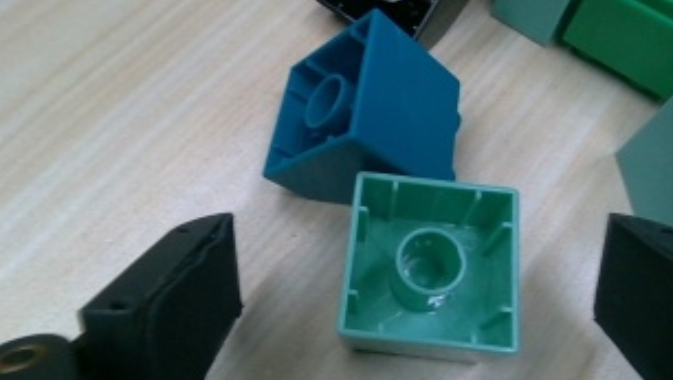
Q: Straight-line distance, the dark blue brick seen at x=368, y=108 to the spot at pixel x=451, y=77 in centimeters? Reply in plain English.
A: Roughly 3.1 centimetres in a straight line.
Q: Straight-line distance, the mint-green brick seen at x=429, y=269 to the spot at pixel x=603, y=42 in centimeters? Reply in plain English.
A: Roughly 7.8 centimetres in a straight line.
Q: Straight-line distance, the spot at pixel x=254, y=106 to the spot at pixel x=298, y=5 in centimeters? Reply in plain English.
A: Roughly 3.7 centimetres in a straight line.
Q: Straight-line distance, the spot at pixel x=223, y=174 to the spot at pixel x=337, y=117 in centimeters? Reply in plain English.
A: Roughly 3.7 centimetres in a straight line.
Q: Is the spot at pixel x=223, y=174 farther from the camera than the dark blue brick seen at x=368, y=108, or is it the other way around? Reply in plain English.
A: Looks like the spot at pixel x=223, y=174.
